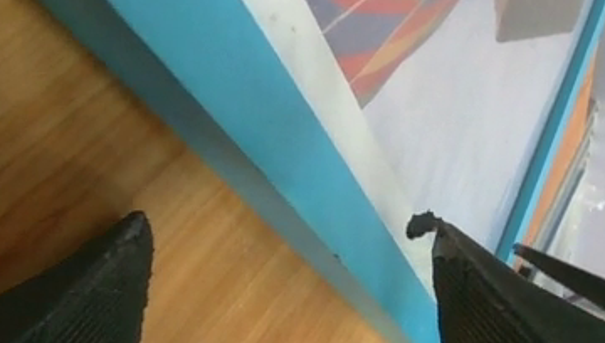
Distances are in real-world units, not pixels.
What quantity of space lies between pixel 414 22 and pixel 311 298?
9.7 cm

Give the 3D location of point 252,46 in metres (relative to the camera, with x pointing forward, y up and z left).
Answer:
(0.145, 0.025, 0.010)

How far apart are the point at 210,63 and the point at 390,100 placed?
11.1 cm

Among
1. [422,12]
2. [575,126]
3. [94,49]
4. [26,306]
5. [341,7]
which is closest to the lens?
[26,306]

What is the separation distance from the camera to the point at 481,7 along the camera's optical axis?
0.295 metres

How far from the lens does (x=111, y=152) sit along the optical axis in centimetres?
13.9

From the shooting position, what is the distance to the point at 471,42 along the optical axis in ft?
0.968

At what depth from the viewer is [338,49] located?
192mm

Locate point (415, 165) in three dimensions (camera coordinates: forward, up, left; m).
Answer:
(0.274, 0.003, -0.042)

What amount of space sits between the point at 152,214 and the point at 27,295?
0.057 m

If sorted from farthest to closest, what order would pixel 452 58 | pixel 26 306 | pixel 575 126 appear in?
pixel 575 126, pixel 452 58, pixel 26 306

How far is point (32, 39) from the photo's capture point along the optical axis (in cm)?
11.5

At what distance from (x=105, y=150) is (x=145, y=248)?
20mm

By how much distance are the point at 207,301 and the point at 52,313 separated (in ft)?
0.315

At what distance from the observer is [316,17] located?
17.7 cm

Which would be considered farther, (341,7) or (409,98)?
(409,98)

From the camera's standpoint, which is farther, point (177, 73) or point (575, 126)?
point (575, 126)

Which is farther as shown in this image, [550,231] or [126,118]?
[550,231]

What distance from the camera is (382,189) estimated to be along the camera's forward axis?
242 mm

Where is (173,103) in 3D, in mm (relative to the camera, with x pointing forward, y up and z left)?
(139, 13, 25)

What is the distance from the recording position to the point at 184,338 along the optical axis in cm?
18.2

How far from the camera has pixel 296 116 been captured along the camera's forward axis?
16.9cm

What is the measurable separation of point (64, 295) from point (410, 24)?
0.533ft
